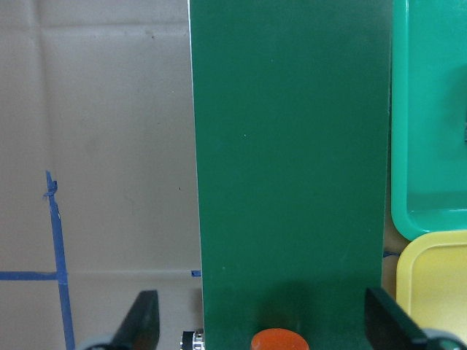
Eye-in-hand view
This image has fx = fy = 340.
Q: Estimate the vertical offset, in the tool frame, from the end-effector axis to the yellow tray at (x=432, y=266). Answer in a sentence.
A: Go 2.1 inches down.
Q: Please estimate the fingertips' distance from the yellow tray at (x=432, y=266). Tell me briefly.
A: roughly 10.5 inches
